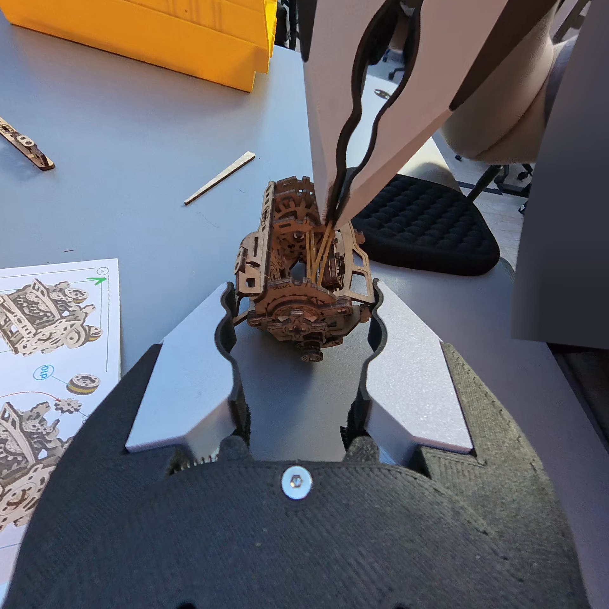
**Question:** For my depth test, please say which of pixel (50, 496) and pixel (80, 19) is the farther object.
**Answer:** Pixel (80, 19).

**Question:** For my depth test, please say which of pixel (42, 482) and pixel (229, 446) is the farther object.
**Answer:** Pixel (42, 482).

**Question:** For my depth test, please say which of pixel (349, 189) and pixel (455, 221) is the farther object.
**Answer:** Pixel (455, 221).

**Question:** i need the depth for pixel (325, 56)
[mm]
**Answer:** 96mm.

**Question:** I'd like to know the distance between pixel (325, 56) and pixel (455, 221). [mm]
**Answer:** 233mm.

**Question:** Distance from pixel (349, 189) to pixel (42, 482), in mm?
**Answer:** 184mm.

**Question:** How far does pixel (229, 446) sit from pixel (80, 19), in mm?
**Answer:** 466mm.

